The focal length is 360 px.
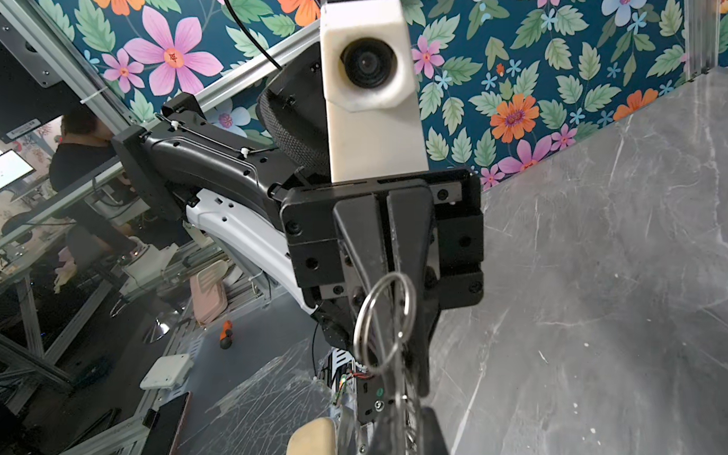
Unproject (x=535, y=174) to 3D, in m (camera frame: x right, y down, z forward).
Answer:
(0.337, -0.097, 0.659)

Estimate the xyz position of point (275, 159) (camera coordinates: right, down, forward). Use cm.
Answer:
(-7.8, -5.9, 33.9)

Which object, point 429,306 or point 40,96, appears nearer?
point 429,306

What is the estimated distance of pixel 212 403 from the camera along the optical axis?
0.671 metres

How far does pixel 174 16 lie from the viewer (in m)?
0.608

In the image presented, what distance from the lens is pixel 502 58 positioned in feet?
2.150

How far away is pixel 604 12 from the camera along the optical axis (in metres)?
0.616

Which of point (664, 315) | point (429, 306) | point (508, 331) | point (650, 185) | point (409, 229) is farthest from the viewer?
point (650, 185)

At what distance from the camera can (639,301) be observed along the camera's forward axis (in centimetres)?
39.4

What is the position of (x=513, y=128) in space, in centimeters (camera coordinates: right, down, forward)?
(32.1, -19.8, 72.4)

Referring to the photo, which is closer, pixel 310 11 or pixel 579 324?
pixel 579 324

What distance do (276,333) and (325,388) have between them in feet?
0.648

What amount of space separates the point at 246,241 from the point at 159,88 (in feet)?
1.281

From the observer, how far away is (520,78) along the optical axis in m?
0.674

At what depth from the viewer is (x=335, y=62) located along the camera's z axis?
14.0 cm

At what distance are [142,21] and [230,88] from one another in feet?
0.496

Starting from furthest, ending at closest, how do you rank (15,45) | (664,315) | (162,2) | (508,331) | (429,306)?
1. (15,45)
2. (162,2)
3. (508,331)
4. (664,315)
5. (429,306)

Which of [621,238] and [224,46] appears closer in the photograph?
[621,238]

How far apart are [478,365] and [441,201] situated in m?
0.346

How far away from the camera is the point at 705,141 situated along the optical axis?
499 millimetres

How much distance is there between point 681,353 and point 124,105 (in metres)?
0.874

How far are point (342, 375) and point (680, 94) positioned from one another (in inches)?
30.33

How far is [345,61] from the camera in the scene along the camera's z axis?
141 millimetres
